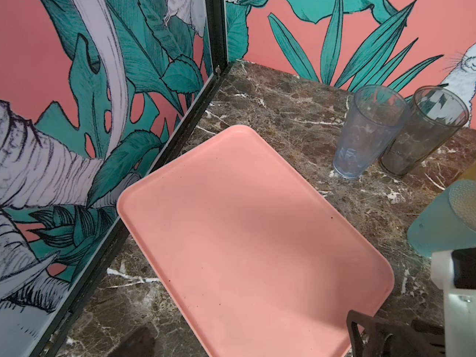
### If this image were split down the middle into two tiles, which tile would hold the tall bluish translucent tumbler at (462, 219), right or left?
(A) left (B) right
(B)

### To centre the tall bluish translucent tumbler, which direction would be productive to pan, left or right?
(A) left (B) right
(B)

